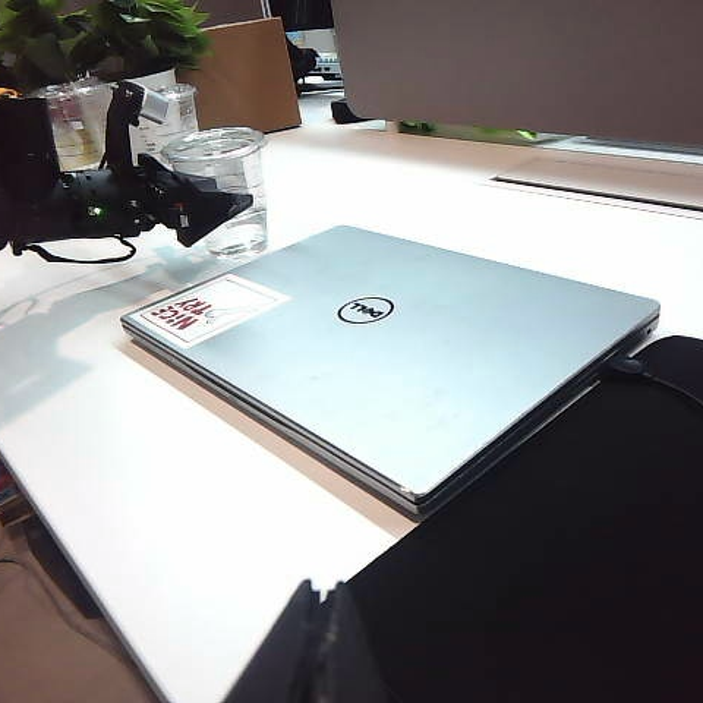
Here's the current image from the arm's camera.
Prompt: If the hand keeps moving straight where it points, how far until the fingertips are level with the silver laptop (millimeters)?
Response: about 280 millimetres

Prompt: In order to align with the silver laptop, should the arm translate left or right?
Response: right

